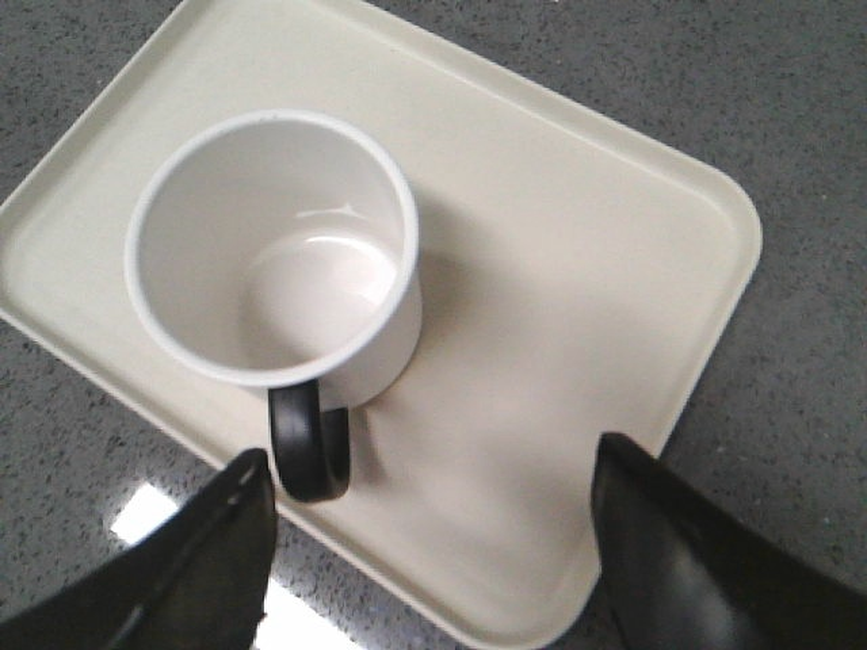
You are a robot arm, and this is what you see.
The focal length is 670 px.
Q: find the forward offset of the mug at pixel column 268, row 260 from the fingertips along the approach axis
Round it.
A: About 19 centimeters
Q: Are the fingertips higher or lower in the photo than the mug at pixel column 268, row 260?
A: Lower
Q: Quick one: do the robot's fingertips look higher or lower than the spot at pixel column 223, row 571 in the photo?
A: Higher
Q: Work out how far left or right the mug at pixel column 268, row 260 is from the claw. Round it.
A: Left 8 centimeters
